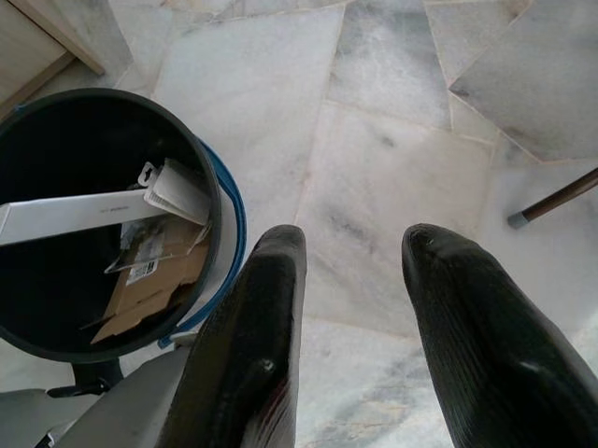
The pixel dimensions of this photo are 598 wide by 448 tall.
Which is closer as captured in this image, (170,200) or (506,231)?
(170,200)

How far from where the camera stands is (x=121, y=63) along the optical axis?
27.87 inches

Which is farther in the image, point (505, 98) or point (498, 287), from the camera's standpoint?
point (505, 98)

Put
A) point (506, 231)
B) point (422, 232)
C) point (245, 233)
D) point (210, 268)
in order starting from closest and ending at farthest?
point (422, 232) < point (210, 268) < point (245, 233) < point (506, 231)

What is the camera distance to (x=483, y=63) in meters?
0.682

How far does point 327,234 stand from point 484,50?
444 mm

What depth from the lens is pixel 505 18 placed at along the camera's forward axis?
688 mm

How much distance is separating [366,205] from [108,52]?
1.835 ft

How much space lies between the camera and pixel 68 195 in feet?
1.625

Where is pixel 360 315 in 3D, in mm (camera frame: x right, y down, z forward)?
(107, 161, 634)

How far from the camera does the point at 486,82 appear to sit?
67.9 centimetres

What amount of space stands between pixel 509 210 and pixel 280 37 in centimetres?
51.7

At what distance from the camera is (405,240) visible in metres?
0.095

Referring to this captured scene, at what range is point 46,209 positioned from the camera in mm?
409

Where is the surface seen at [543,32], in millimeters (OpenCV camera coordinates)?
(451, -342, 684)

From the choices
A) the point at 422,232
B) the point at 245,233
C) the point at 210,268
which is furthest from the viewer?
the point at 245,233

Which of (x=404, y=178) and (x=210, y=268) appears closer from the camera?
(x=210, y=268)

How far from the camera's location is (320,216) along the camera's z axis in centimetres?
66.1

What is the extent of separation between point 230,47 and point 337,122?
0.246 meters

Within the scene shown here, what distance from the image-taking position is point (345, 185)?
0.667m

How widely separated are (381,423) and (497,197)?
43.5cm

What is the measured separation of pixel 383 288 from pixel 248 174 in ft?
1.014

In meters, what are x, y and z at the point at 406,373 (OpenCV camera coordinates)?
(0.184, 0.258, 0.625)
